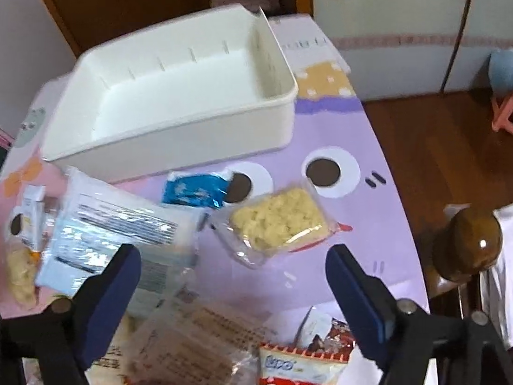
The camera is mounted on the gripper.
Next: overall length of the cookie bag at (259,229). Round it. approx. 4 inches
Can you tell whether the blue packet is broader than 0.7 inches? yes
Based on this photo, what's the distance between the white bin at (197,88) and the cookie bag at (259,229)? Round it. approx. 10 inches
